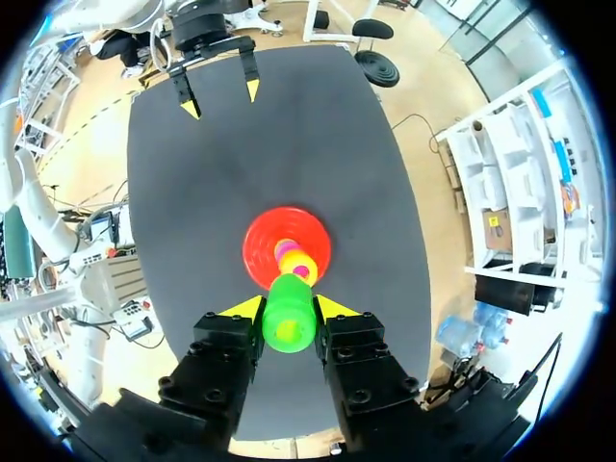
| Euclidean distance the green cylinder near (290,312) to pixel (181,346) | 48 centimetres |
| further back: the green cylinder near (290,312) or pixel (413,226) | pixel (413,226) |
| distance camera to pixel (181,346) | 37 centimetres |
| depth at pixel (405,87) | 123 centimetres |
| pixel (222,261) depth | 39 centimetres |
